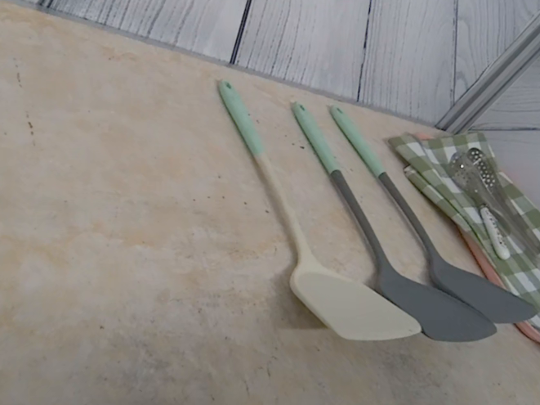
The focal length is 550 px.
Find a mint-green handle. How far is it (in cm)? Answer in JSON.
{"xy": [345, 123], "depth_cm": 67.4}
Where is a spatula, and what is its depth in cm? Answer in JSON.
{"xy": [350, 308], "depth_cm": 41.8}
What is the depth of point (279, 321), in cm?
41.0
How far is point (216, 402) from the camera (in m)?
0.337
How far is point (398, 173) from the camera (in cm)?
67.9
